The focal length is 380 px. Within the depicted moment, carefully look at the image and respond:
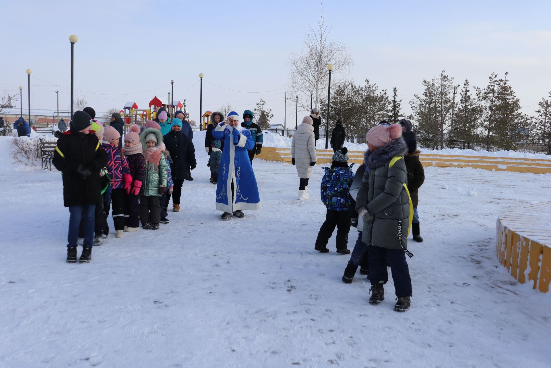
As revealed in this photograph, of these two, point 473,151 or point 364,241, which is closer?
point 364,241

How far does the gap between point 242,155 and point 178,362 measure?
4.16m

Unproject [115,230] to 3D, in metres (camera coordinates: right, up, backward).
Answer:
(-2.25, -0.65, -5.36)

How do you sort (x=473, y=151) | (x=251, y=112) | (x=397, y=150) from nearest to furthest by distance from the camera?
1. (x=397, y=150)
2. (x=251, y=112)
3. (x=473, y=151)

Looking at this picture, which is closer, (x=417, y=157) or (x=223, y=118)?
(x=417, y=157)

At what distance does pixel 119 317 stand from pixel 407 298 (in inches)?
89.1

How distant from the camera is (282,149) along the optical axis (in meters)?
18.5

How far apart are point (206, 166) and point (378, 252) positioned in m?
11.8

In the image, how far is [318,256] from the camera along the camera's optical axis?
4.48 m

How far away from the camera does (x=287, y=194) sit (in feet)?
28.9

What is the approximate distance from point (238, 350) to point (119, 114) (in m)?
7.55

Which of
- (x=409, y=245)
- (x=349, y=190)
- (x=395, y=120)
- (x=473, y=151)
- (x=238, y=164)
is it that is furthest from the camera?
(x=395, y=120)

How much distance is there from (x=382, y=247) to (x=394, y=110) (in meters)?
38.5

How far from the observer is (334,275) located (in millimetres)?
3875

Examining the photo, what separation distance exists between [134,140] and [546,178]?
1461 centimetres

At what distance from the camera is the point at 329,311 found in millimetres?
3062

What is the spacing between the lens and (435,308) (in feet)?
10.3

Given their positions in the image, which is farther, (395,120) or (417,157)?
(395,120)

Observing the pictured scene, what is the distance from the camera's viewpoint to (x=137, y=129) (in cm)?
571

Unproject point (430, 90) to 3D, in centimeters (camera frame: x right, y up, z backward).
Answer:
(1326, 797, -3266)

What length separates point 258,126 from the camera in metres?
8.77

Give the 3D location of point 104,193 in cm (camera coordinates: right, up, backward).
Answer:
(-223, -12, -496)

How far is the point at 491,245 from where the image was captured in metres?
4.97
